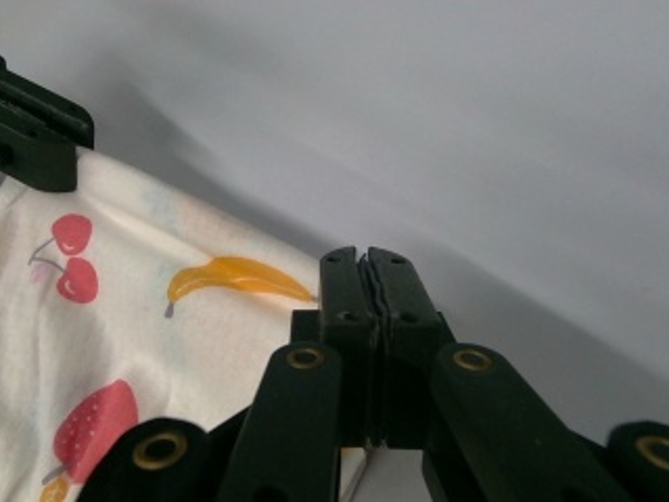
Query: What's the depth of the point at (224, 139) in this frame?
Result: Approximately 19.0 centimeters.
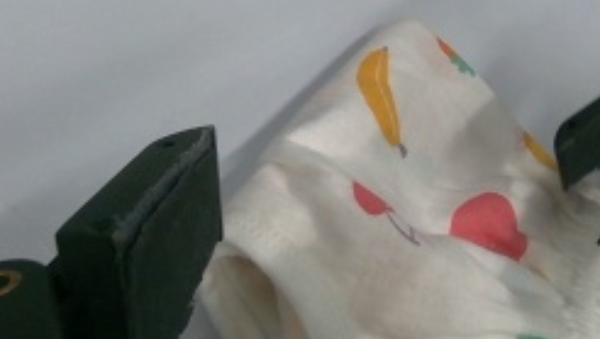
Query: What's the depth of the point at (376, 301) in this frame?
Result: Approximately 13.2 centimeters.
